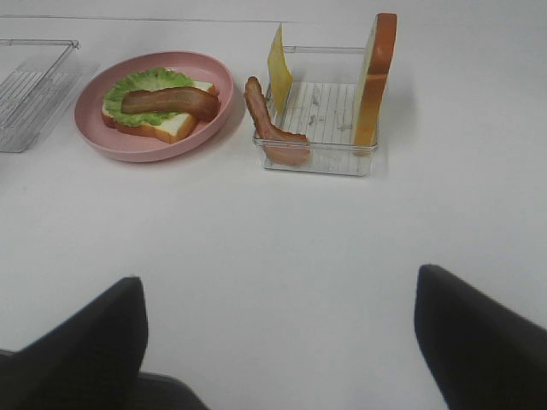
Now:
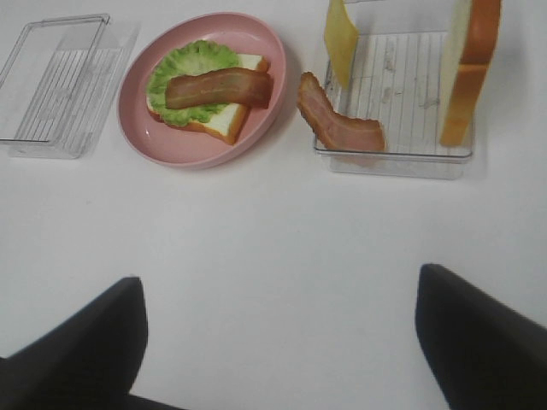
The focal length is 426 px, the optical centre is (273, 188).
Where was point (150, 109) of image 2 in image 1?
[105, 114]
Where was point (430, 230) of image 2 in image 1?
[345, 212]
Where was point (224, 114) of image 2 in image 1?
[175, 120]
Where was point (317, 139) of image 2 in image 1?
[256, 133]
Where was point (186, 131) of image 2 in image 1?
[135, 135]
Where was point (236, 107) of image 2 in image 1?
[186, 116]
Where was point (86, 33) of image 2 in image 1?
[51, 57]
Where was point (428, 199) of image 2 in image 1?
[344, 191]
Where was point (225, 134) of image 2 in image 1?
[174, 135]
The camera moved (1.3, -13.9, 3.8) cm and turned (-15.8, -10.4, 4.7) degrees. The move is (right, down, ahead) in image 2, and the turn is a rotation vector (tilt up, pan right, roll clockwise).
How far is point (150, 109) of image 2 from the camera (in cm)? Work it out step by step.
Same point in image 1: (105, 114)
Lens distortion: small
Without the rotation = (105, 114) rotated by (15.8, 10.4, -4.7) degrees = (169, 3)
Shift in y = 3 - 109 = -106 px
Pixels from centre = 3 - 188 = -185 px
Depth = (focal length × move down - pixels from centre × move ahead) / shift = (426 × (-13.9) - (-185) × 3.8) / (-106) = (-5921.4 - (-703)) / (-106) = -5218.4 / (-106) = 49.2 cm
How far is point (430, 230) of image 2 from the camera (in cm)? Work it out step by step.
Same point in image 1: (345, 212)
Lens distortion: small
Without the rotation = (345, 212) rotated by (15.8, 10.4, -4.7) degrees = (428, 81)
Shift in y = 81 - 230 = -149 px
Pixels from centre = 81 - 188 = -107 px
Depth = (focal length × move down - pixels from centre × move ahead) / shift = (426 × (-13.9) - (-107) × 3.8) / (-149) = (-5921.4 - (-406.6)) / (-149) = -5514.8 / (-149) = 37.0 cm
